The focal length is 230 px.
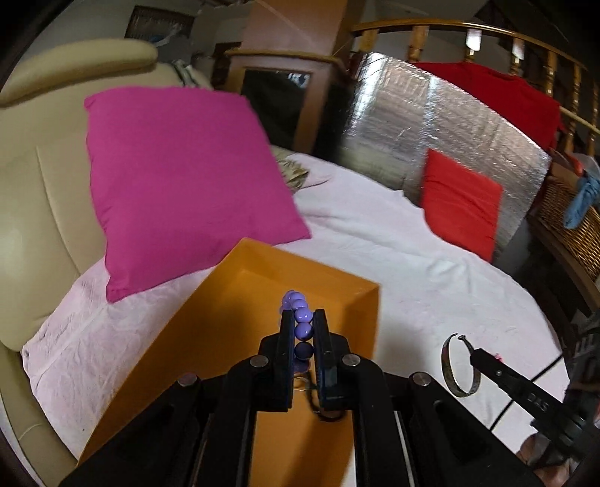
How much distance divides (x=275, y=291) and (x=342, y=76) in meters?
0.910

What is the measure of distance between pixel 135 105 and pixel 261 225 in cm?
30.6

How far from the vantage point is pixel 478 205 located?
0.716 meters

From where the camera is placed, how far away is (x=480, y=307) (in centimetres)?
40.5

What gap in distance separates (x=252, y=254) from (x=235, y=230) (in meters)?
0.048

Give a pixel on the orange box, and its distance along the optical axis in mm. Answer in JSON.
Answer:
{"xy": [240, 337], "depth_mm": 260}

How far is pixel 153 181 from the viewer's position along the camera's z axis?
0.250m

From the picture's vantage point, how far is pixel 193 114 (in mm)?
301

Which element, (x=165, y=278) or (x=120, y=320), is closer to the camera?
(x=120, y=320)

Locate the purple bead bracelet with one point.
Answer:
[300, 318]

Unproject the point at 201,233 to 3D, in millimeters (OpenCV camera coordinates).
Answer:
(-136, -32, 299)

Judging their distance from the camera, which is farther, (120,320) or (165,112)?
(165,112)

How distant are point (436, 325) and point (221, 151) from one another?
47.1 centimetres

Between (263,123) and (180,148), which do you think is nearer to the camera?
(180,148)

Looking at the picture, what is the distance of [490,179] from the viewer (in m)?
0.725

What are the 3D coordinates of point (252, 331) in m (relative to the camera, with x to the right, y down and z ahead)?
(-0.058, 0.092, 0.270)

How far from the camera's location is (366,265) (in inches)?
17.40

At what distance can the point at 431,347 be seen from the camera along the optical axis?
11.85 inches

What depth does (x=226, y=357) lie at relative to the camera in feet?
0.770
